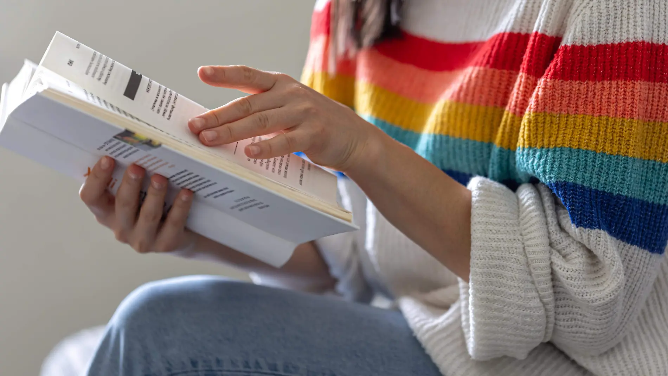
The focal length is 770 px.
Let me know the depth of the book page seen at (170, 112). Reply in plain English.
Answer: The book page seen at (170, 112) lies at roughly 19 in from the camera.
Along the camera's depth axis, how much farther is the spot at (454, 109) than the spot at (494, 286)? Reply in plain English.
Answer: The spot at (454, 109) sits deeper in the scene than the spot at (494, 286), by 3 in.
Which one is more in the foreground, the ribbed cuff seen at (501, 277) or the spot at (417, 93)? Reply in plain English.
Answer: When the ribbed cuff seen at (501, 277) and the spot at (417, 93) are compared by distance to the camera, the closer is the ribbed cuff seen at (501, 277).
Can you tell how far the spot at (569, 275) is from the camera? Reply in plain English.
Answer: The camera is separated from the spot at (569, 275) by 20 in.
Measure how far the book page seen at (170, 112) and the ribbed cuff seen at (501, 277) are from each other. Reply in plain English.
Answer: The segment joining the book page seen at (170, 112) and the ribbed cuff seen at (501, 277) has a length of 10 in.
how far is the spot at (417, 93) from the spot at (494, 286) in real life
Reply in plain English.
Answer: As the crow flies, the spot at (494, 286) to the spot at (417, 93) is 8 in.
